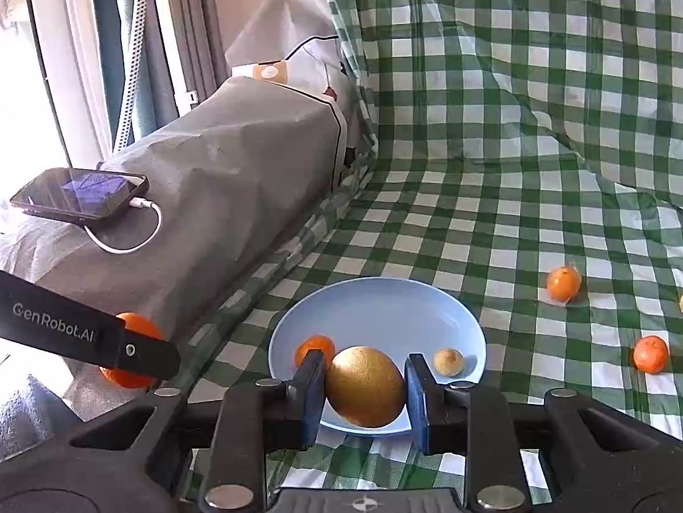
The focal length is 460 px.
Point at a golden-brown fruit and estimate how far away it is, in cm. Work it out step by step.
Location: (365, 385)
Endpoints: (366, 347), (366, 427)
Size in pixels = 427 − 347 = 80 px
Real size ≈ 2.3 cm
Distance = focal length × real size / size in pixels = 460 × 2.3 / 80 = 13.2 cm
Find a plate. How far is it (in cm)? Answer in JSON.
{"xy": [390, 302], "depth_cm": 47.3}
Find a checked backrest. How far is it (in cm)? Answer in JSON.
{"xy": [618, 46], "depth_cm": 56.9}
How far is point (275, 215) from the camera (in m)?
0.542
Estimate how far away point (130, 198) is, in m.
0.372
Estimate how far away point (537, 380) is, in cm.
38.5
